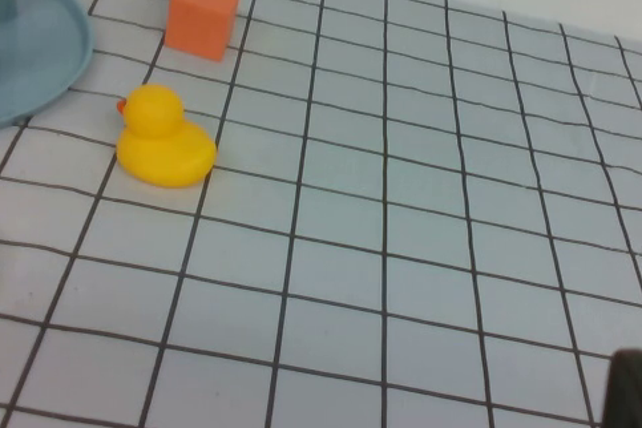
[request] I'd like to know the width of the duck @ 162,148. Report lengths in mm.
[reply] 53 mm
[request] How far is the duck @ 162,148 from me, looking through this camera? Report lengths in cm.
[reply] 40.0 cm
